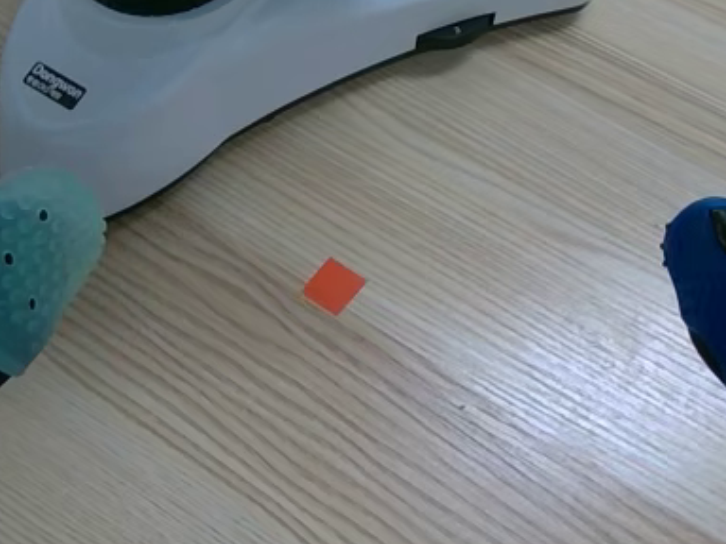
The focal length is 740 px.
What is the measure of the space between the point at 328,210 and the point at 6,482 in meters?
0.154

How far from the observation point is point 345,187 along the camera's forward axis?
328 mm

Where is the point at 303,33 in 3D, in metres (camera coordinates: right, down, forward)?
(-0.024, -0.097, 0.298)

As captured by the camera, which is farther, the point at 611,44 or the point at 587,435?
the point at 611,44

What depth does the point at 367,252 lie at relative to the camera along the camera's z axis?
0.315 m

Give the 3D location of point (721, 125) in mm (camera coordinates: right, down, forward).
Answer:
(179, -73, 348)

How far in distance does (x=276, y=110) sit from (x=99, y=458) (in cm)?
15.8

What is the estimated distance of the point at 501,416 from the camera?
0.286 metres

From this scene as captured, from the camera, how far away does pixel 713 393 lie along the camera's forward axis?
0.290 m

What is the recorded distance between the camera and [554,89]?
1.165ft

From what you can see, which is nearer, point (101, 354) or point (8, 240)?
point (8, 240)

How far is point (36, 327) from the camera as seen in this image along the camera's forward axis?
112 mm

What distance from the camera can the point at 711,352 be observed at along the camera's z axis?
4.03 inches

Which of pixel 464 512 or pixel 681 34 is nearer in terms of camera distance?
pixel 464 512

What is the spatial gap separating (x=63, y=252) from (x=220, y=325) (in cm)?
18.8

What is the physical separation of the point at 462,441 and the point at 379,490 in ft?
0.116

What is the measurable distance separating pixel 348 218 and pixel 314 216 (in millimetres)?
15

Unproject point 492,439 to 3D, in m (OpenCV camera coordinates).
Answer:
(0.049, 0.063, 0.282)

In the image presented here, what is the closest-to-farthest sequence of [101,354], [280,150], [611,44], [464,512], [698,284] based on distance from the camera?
[698,284] → [464,512] → [101,354] → [280,150] → [611,44]

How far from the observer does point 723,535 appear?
0.267 meters

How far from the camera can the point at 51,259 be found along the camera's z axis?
4.41 inches

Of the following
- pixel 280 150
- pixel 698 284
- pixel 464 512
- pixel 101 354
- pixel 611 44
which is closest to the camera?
pixel 698 284

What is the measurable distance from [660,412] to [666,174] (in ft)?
0.378
